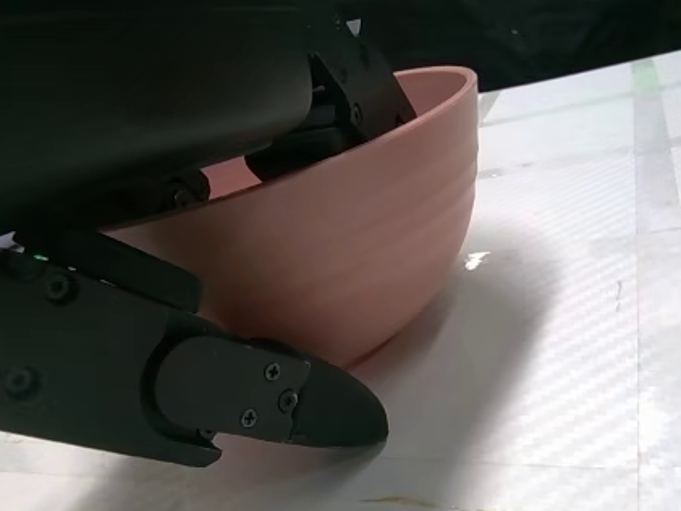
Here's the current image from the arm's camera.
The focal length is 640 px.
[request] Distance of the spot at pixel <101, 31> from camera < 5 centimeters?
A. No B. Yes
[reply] A
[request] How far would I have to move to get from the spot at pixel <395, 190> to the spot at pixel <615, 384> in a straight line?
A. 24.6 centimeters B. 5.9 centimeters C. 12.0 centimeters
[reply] B
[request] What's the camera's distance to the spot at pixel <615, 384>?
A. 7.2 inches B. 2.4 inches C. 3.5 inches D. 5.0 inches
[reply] D
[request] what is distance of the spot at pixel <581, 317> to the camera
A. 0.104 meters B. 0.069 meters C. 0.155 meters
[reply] C
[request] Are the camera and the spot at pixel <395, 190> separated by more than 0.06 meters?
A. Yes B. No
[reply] A
